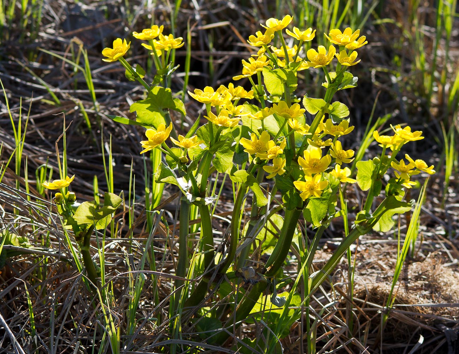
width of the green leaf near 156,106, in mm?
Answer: The green leaf near 156,106: about 51 millimetres.
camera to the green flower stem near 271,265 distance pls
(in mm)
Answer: Close to 778 millimetres.
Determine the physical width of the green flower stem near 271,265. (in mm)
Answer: About 14 millimetres across.
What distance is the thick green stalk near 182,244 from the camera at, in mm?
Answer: That's 801 millimetres.
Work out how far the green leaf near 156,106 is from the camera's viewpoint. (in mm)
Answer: About 781 millimetres.
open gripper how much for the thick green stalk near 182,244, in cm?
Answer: Somewhere near 1.0 centimetres.
